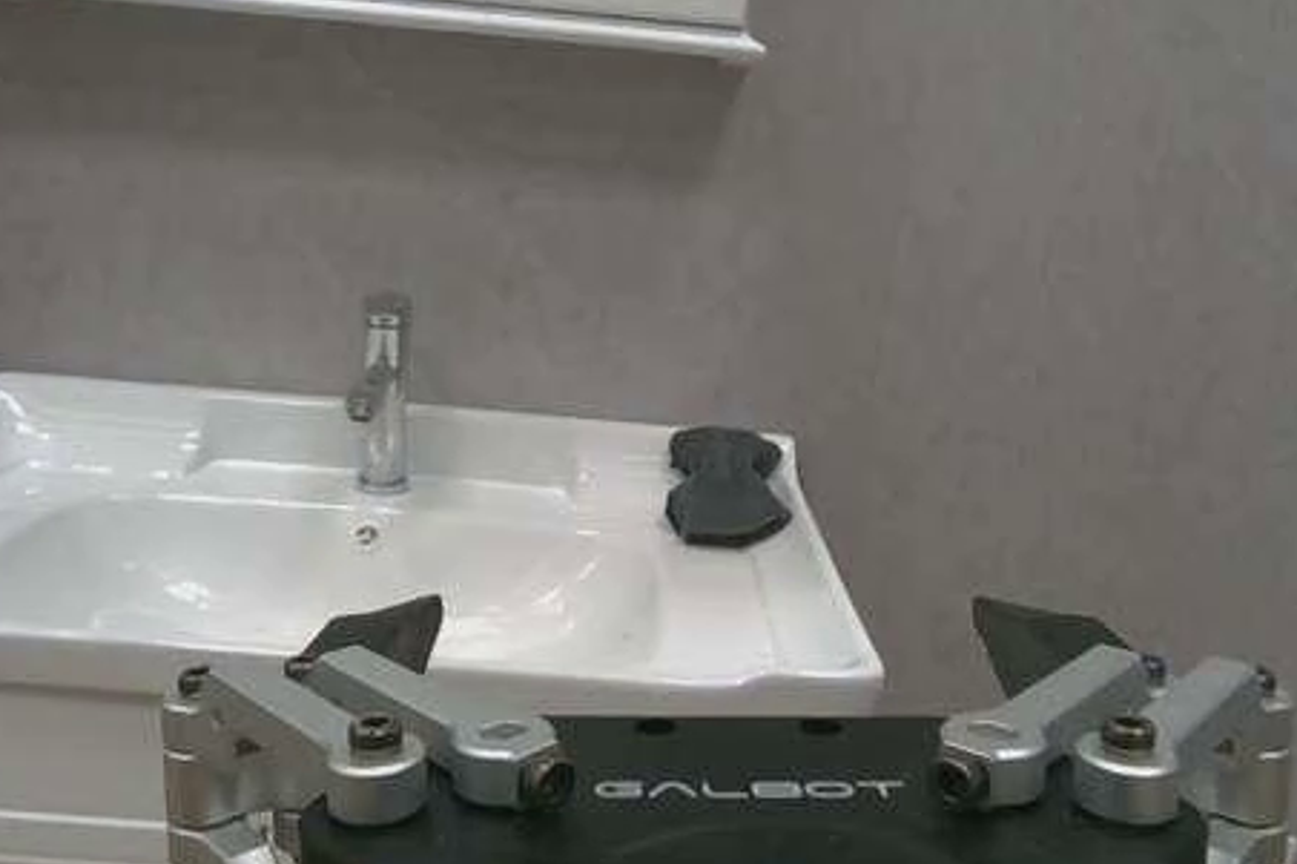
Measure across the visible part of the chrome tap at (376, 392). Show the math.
True span: about 18.6 cm
Edge pixels: (375, 492), (378, 294)
Span in the image = sqrt((378 - 375)^2 + (492 - 294)^2) = 198 px
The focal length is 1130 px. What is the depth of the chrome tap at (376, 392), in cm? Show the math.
Depth = focal length * true span / span in the image = 1130 * 18.6 / 198 = 106.2 cm
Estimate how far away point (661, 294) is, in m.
1.051
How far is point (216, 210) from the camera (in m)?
1.038
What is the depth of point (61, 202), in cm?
103.3
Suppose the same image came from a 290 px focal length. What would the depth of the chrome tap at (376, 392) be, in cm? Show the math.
Depth = focal length * true span / span in the image = 290 * 18.6 / 198 = 27.2 cm
